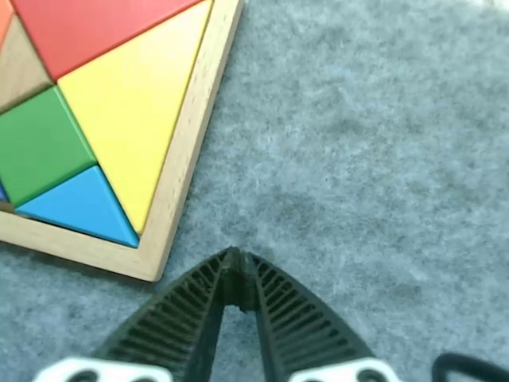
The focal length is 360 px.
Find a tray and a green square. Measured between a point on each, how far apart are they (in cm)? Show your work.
Tray: pixel (193, 163), depth ≈ 13.3 cm
Green square: pixel (40, 143), depth ≈ 12.9 cm
Difference in the image plane ≈ 5.4 cm
Depth difference = 13.3 − 12.9 = 0.4 cm
Total distance = √(difference in the image plane² + depth difference²) = √(5.4² + 0.4²) = 5.4 cm
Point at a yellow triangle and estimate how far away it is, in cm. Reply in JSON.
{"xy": [131, 115], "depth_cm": 13.1}
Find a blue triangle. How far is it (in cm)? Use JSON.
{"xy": [75, 205], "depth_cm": 12.6}
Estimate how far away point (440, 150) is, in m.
0.136
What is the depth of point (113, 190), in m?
0.128
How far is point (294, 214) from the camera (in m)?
0.133
